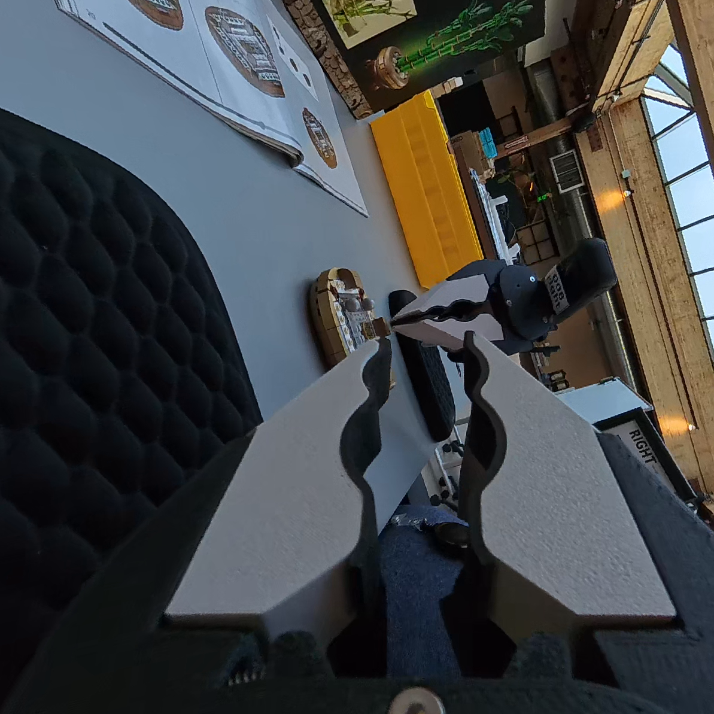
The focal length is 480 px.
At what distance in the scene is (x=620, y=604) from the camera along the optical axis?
2.28 inches

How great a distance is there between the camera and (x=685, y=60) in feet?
12.776

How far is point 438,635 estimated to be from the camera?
0.242 m

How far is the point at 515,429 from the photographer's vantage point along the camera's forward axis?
3.60 inches

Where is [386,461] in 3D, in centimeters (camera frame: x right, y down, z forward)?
(2.8, 8.4, 37.6)

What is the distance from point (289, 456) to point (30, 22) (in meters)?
0.189

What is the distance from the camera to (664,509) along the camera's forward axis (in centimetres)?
7.0

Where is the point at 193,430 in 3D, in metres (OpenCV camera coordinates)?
(-0.050, 0.025, 0.164)

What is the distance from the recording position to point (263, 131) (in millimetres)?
329

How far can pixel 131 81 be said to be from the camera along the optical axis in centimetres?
23.4

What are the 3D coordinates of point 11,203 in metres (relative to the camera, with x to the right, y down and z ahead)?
(-0.082, -0.037, 0.135)

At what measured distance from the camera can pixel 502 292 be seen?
0.419 m

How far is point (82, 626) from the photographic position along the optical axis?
0.067 meters

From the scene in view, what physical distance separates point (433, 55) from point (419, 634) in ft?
2.042

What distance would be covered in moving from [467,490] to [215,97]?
0.484 meters
